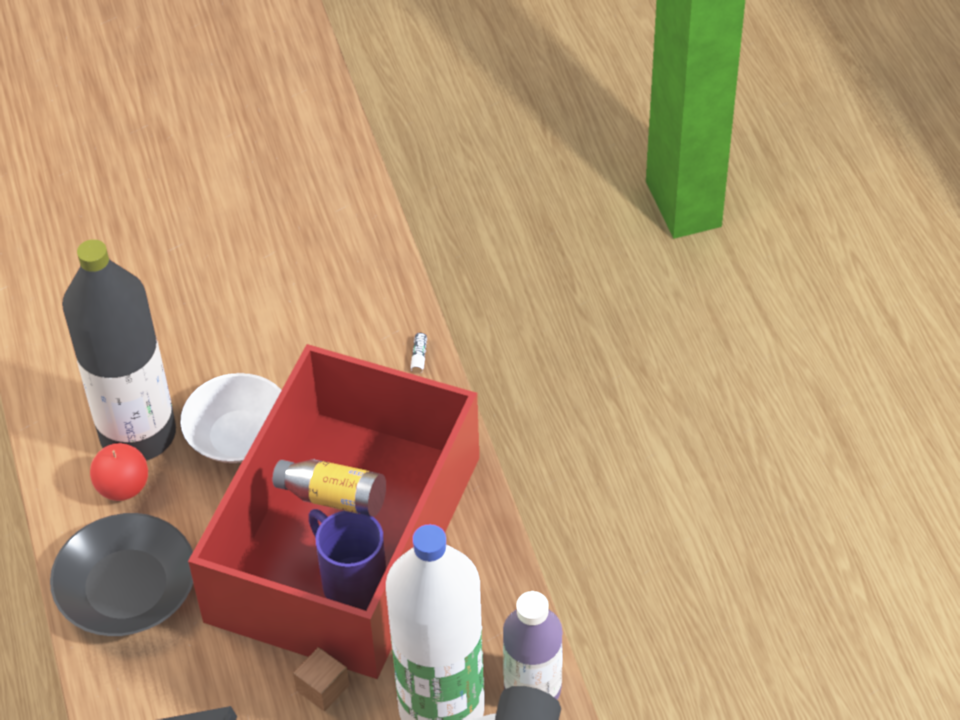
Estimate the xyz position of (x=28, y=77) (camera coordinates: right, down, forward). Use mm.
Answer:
(-590, -369, 2735)

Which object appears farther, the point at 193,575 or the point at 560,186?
the point at 560,186

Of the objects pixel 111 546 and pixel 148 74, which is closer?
pixel 111 546

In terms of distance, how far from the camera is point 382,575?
219.9 centimetres

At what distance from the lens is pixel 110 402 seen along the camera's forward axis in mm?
2261

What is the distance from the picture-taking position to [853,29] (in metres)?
3.857

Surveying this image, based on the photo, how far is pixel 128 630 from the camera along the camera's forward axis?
7.177 feet

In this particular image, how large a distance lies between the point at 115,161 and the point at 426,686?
92.4 cm

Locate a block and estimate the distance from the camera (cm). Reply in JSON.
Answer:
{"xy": [321, 679], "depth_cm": 212.7}

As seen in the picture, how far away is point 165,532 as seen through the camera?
2265 millimetres

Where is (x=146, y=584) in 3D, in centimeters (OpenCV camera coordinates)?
(-35.7, 24.1, 224.3)

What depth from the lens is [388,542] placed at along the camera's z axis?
227.1 centimetres

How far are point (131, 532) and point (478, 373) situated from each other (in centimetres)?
117.9

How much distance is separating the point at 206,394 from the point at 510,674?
515 millimetres

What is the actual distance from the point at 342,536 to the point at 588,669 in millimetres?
909

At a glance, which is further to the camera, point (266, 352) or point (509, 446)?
point (509, 446)

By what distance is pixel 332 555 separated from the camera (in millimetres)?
2234

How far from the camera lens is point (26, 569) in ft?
10.381
